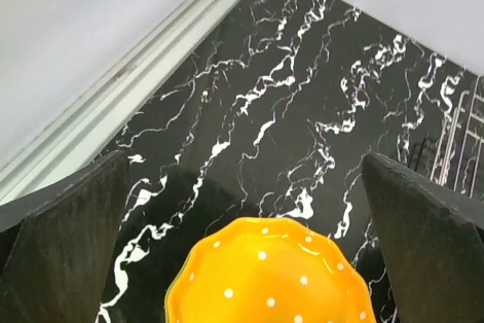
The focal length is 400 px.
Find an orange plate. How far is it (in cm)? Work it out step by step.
Pixel: (265, 287)
Edges: (171, 287), (367, 287)
Apparent size = 367 - 171 = 196 px
Physical size: about 18.9 cm
Depth = focal length * physical size / apparent size = 400 * 18.9 / 196 = 38.6 cm
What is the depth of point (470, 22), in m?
0.659
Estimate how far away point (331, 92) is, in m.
0.602
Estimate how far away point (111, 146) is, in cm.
46.5
